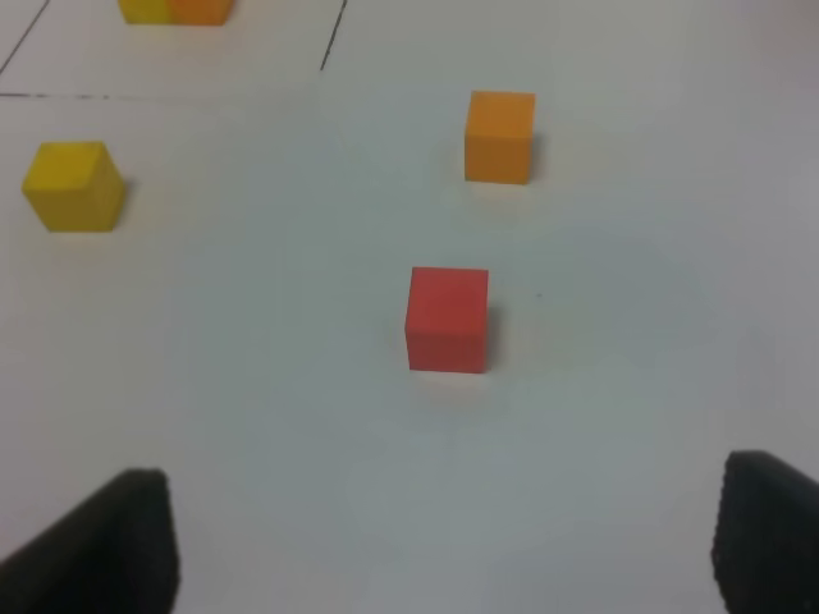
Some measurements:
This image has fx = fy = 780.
### Going from the orange cube at (499, 137) to the yellow cube at (72, 186), what are the camera-frame left/right, up/down and forward/back distances?
A. left: 25.0 cm, then down: 3.1 cm, then back: 1.0 cm
B. right: 25.0 cm, then up: 3.1 cm, then back: 1.0 cm
C. right: 25.0 cm, then down: 3.1 cm, then back: 1.0 cm
D. left: 25.0 cm, then up: 3.1 cm, then back: 1.0 cm
A. left: 25.0 cm, then down: 3.1 cm, then back: 1.0 cm

### If the gripper fingers can only open to 3 cm, is the yellow cube at (72, 186) too wide to fit between them?
A. No
B. Yes
B. Yes

### I'm curious, is the orange cube at (499, 137) wider than 2 cm?
A. Yes
B. No
A. Yes

### The red cube at (444, 326) wider than 2 cm?
A. Yes
B. No
A. Yes

### Which direction, right or left, gets the red cube at (444, 326) over to the yellow cube at (72, 186)?
A. right
B. left
B. left

### Does the red cube at (444, 326) need to move down or up in the image so that it reaches the yellow cube at (72, 186)?
A. down
B. up
B. up

